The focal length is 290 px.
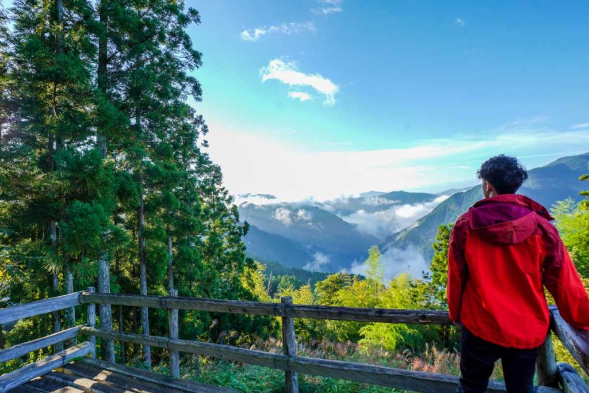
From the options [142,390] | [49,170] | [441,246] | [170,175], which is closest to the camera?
[142,390]

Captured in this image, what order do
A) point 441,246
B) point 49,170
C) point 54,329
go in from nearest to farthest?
point 49,170
point 54,329
point 441,246

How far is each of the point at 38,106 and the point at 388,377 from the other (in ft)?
30.6

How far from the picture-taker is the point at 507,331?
6.37 feet

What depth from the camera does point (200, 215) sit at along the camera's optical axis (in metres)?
19.2

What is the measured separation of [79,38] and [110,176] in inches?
144

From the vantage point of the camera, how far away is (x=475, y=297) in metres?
2.09

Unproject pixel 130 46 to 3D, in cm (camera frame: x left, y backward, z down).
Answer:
(604, -1055, -552)

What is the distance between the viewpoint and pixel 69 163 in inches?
253

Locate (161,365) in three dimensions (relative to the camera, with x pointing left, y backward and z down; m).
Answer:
(3.16, -6.80, 4.03)

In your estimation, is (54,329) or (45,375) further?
(54,329)

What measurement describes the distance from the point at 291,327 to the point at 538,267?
2.53m

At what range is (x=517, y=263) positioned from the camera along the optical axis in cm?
194

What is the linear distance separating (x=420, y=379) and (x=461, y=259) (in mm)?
1529

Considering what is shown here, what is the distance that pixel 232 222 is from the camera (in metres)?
26.7

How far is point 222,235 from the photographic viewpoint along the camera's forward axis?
25469 millimetres

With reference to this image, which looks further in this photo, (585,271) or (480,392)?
(585,271)

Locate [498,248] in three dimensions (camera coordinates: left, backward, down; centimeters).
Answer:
(-141, -198, 36)

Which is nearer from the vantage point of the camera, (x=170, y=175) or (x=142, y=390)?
(x=142, y=390)

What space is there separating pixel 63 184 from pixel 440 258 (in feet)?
86.5

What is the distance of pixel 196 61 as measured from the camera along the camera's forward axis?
40.9 ft

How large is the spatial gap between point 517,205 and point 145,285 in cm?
1569

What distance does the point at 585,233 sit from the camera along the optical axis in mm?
16844
